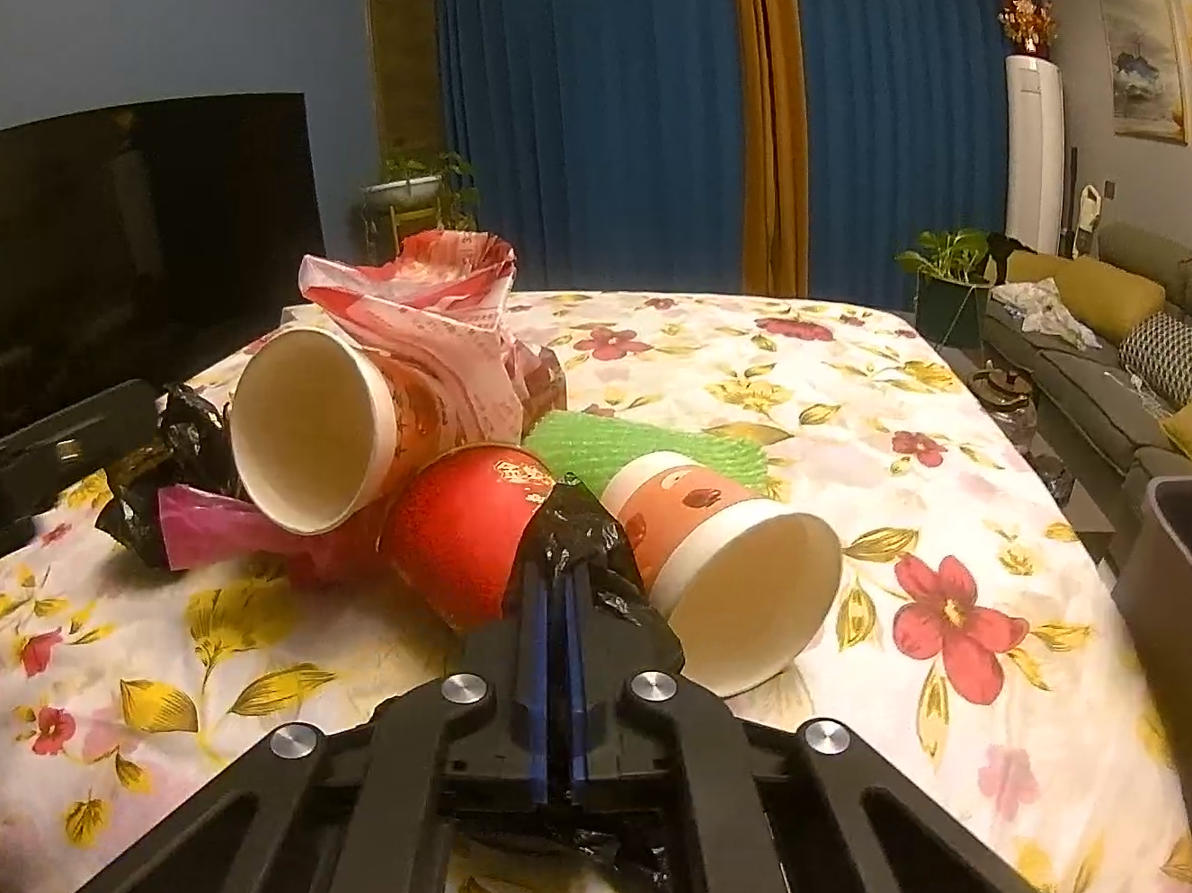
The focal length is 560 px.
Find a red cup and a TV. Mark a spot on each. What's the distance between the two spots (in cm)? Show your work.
Red cup: at (454, 528), depth ≈ 18.8 cm
TV: at (94, 288), depth ≈ 88.1 cm
Offset across the image ≈ 104.9 cm
Depth offset = 88.1 - 18.8 = 69.3 cm
Distance = √(offset across the image² + depth offset²) = √(104.9² + 69.3²) = 125.7 cm
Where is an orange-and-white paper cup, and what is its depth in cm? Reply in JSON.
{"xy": [743, 572], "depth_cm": 15.4}
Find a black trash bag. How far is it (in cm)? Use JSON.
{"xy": [189, 451], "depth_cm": 22.9}
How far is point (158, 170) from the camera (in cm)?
97.7
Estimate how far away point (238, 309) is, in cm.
136.6
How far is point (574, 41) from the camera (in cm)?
243.8
